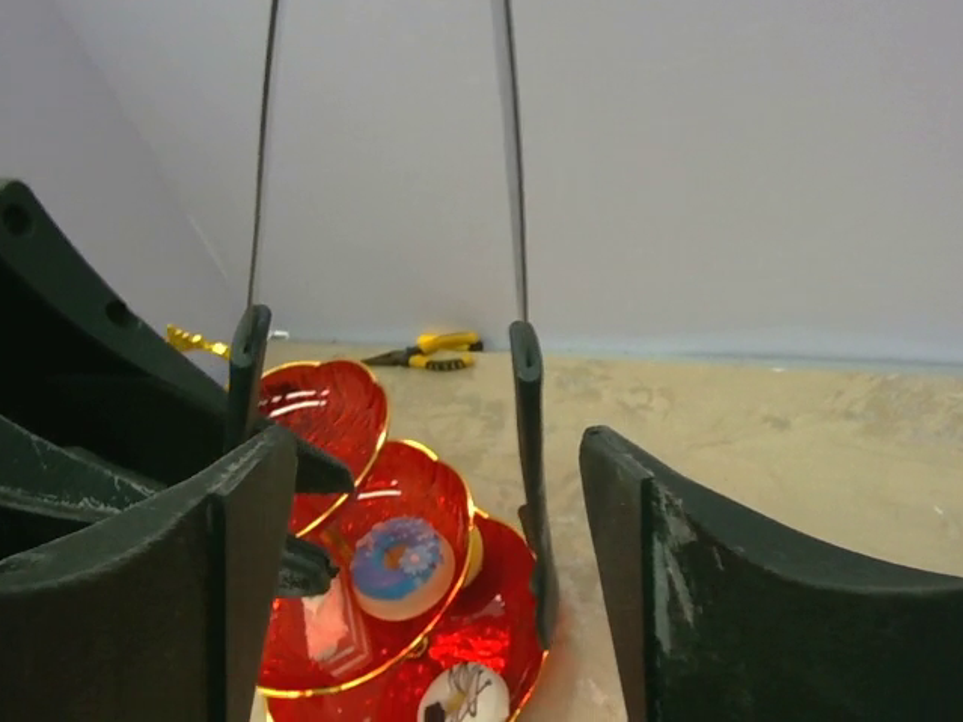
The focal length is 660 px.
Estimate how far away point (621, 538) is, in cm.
12.6
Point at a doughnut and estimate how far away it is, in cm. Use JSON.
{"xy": [403, 556], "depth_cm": 40.9}
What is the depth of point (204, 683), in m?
0.099
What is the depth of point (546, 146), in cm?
62.3
